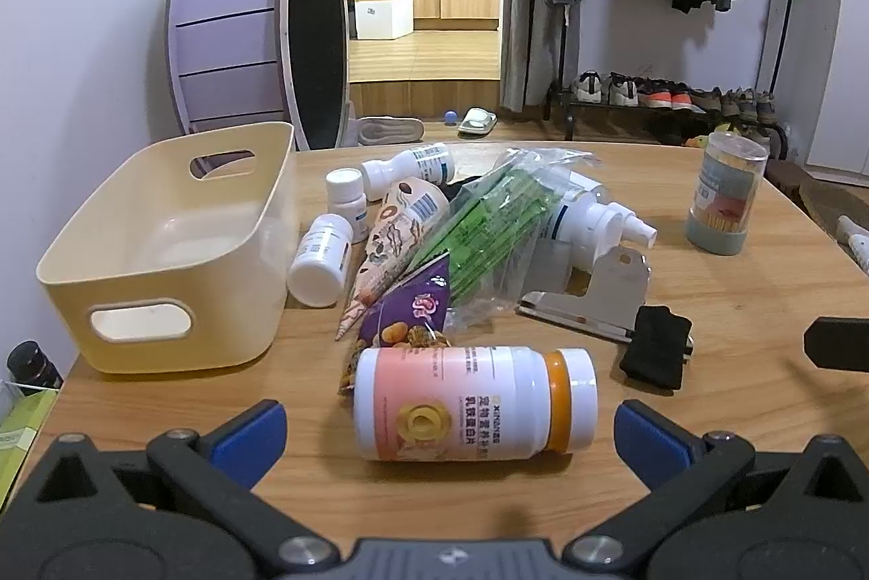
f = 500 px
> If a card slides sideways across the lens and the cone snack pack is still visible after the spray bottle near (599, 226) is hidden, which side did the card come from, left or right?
right
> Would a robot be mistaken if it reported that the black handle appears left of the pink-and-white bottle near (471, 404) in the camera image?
yes
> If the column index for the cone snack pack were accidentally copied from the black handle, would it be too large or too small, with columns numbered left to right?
too large
